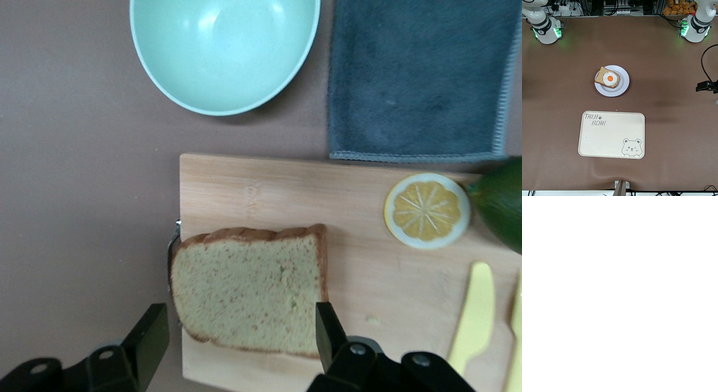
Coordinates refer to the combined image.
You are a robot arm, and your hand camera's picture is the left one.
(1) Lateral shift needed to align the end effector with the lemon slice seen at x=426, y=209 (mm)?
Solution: Right by 133 millimetres
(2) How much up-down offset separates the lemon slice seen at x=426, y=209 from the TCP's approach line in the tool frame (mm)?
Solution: Up by 42 millimetres
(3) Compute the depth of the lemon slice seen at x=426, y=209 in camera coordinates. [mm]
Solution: Around 233 millimetres
